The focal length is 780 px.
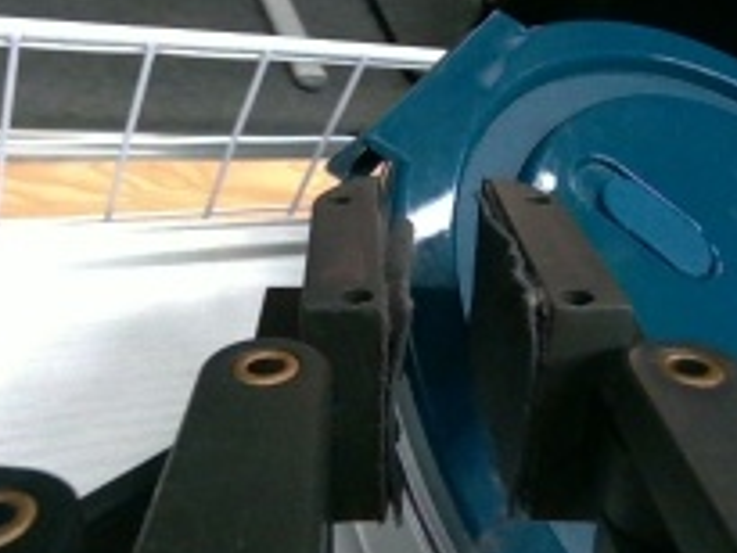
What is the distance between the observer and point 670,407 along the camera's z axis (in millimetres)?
64

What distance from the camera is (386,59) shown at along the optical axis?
0.184 meters

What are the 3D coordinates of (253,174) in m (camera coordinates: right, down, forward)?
(-0.079, -0.071, 0.532)

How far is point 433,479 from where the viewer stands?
95mm

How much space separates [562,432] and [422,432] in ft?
0.072

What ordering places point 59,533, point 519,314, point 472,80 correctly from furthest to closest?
point 472,80 > point 519,314 > point 59,533

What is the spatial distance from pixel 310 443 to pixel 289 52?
0.127 metres

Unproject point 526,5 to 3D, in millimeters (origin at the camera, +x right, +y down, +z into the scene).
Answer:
(309, -529, 1490)

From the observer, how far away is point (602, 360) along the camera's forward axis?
3.00 inches

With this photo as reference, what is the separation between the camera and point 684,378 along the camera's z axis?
0.224 feet

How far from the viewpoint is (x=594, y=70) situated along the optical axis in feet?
0.574

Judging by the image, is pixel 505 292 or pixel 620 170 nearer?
pixel 505 292

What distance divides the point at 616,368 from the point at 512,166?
0.300ft

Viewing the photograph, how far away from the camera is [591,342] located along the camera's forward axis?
0.075 m

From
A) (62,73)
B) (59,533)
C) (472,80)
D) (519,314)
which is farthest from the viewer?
(62,73)

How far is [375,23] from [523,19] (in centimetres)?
50.7

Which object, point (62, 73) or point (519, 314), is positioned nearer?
point (519, 314)

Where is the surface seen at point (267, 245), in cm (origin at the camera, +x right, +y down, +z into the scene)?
(-2.6, -0.8, 20.1)

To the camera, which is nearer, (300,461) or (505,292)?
(300,461)

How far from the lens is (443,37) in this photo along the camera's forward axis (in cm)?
200.1

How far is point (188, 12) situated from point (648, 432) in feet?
5.678

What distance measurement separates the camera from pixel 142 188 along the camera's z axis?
47.6 cm

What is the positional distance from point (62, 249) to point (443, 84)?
0.312 feet
